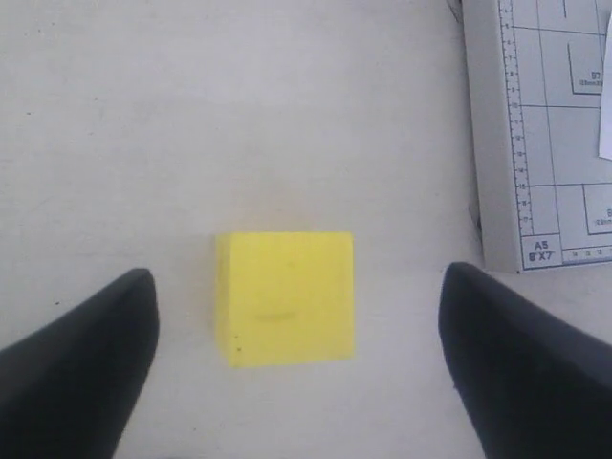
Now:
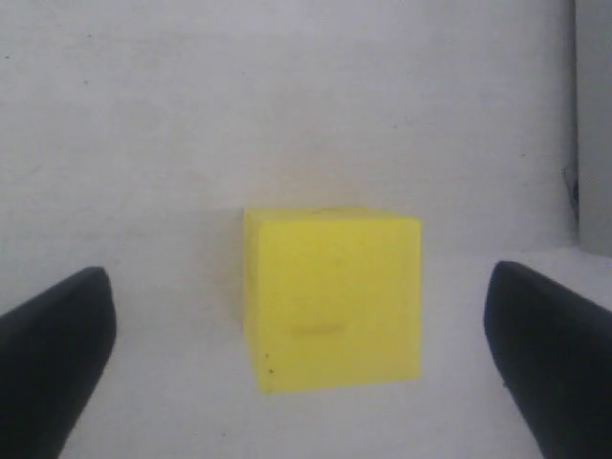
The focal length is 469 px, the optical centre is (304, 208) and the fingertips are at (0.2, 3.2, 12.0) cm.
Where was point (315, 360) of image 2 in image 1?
[273, 340]
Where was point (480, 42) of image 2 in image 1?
[399, 110]
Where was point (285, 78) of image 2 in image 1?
[248, 134]
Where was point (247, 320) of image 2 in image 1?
[218, 323]
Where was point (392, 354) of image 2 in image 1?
[333, 336]
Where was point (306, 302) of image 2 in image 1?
[266, 295]
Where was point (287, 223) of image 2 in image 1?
[250, 235]
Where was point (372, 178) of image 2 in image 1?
[318, 211]
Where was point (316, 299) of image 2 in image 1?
[273, 293]
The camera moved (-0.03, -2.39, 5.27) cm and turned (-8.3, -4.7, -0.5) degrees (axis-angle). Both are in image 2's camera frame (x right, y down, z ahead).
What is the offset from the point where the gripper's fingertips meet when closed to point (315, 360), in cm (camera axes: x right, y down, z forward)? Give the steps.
Same point in image 1: (273, 340)
Lens distortion: small
Without the rotation = (273, 340) rotated by (8.3, 4.7, 0.5) degrees = (311, 269)
Disparity in y = 269 - 360 = -91 px
Pixels from centre = 269 - 208 = 61 px
Depth = (focal length × move down - pixels from centre × move ahead) / disparity = (469 × (-2.39) - 61 × 5.27) / (-91) = (-1120.91 - 321.47) / (-91) = -1442.38 / (-91) = 15.9 cm
Right of the camera = (x - centre x) × depth / focal length = (315 - 304) × 15.9 / 469 = 0.4 cm
Down from the camera = (y - centre y) × depth / focal length = (360 - 208) × 15.9 / 469 = 5.2 cm
From the fingertips = (right, down, depth) - fingertips = (0.4, 5.2, 15.9) - (0.2, 3.2, 12.0) = (0.2, 2.0, 3.9) cm
Between the fingers? no
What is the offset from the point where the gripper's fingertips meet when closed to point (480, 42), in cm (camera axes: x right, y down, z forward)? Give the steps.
Same point in image 1: (399, 110)
Lens distortion: small
Without the rotation = (399, 110) rotated by (8.3, 4.7, 0.5) degrees = (446, 34)
Disparity in x = 446 - 480 = -34 px
Pixels from centre = 446 - 304 = 142 px
Depth = (focal length × move right - pixels from centre × move ahead) / disparity = (469 × (-0.03) - 142 × 5.27) / (-34) = (-14.07 - 748.34) / (-34) = -762.41 / (-34) = 22.4 cm
Right of the camera ≈ 8.3 cm
Down from the camera ≈ -7.8 cm
From the fingertips = (right, down, depth) - fingertips = (8.3, -7.8, 22.4) - (0.2, 3.2, 12.0) = (8.1, -11.0, 10.4) cm
Between the fingers? no
